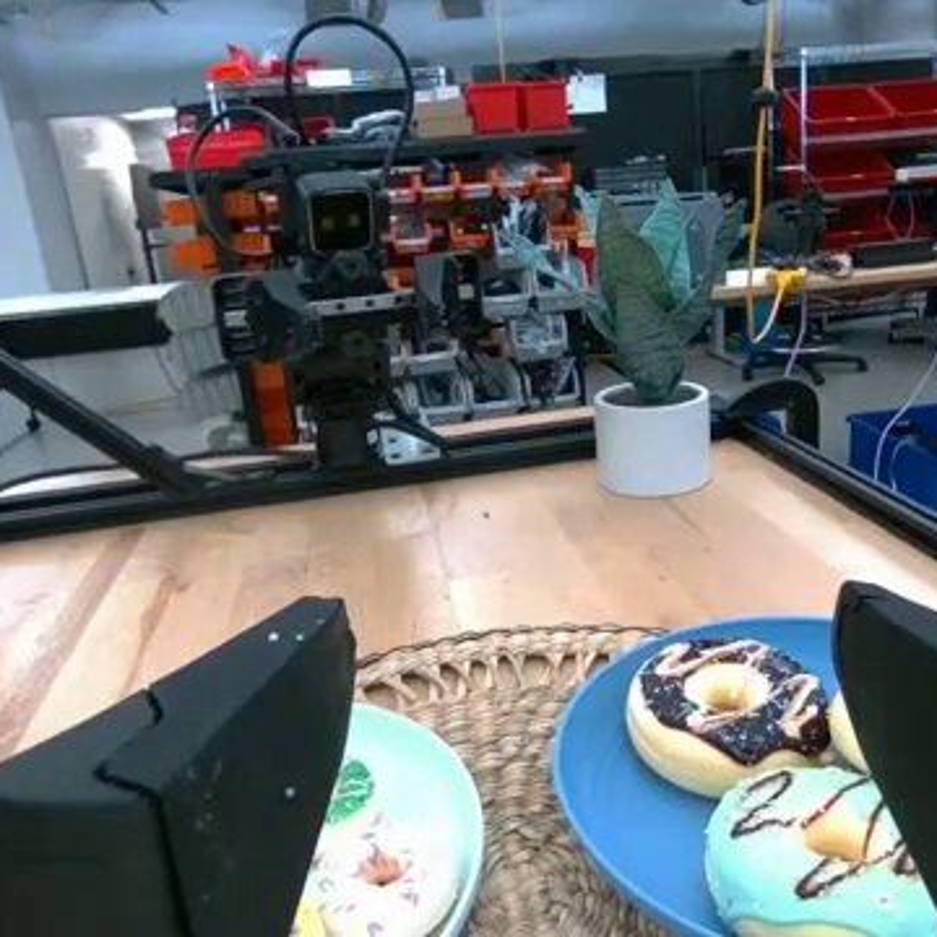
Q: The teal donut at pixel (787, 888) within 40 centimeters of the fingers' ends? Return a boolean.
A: True
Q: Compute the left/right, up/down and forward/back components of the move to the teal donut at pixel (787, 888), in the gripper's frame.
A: Right by 6.7 centimeters, down by 14.3 centimeters, forward by 9.0 centimeters
